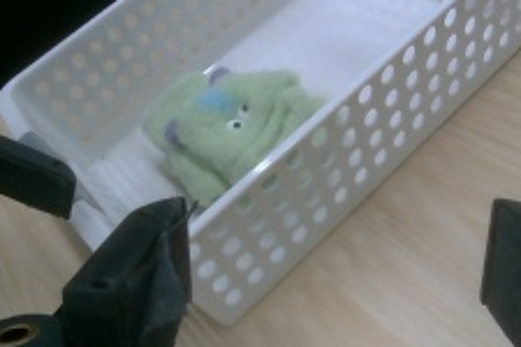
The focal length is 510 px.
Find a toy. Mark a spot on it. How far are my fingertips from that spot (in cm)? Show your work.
Where the fingertips would meet: pixel (330, 225), depth ≈ 11.2 cm
Toy: pixel (225, 114), depth ≈ 29.2 cm
Forward = object depth - fingertip depth = 29.2 - 11.2 = 18.0 cm
Right of the fingertips ≈ -4.6 cm
Down from the fingertips ≈ -5.4 cm
Straight-line distance = √(forward² + right² + down²) = √(18.0² + (-4.6)² + (-5.4)²) = 19.3 cm
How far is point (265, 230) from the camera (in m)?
0.233
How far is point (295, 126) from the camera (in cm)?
26.9
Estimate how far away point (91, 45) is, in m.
0.341
